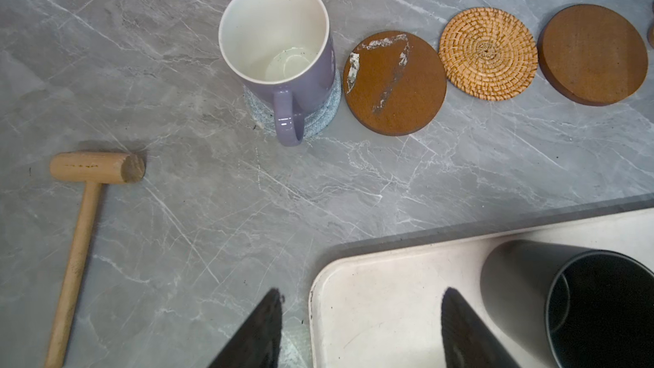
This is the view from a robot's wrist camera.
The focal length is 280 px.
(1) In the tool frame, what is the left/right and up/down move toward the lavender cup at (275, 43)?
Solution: left 9.0 centimetres / up 4.5 centimetres
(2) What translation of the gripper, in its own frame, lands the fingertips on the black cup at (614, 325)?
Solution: right 18.2 centimetres / down 11.3 centimetres / forward 6.4 centimetres
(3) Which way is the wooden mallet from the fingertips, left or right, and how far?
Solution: left 26.1 centimetres
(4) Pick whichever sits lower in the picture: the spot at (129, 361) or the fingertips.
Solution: the spot at (129, 361)
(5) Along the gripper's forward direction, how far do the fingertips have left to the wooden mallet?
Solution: 13.2 centimetres
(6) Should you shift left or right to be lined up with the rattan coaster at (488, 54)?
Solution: right
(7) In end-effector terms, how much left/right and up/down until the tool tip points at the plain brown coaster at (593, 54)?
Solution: right 24.4 centimetres / up 3.4 centimetres
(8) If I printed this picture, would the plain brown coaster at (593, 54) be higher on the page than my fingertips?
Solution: yes
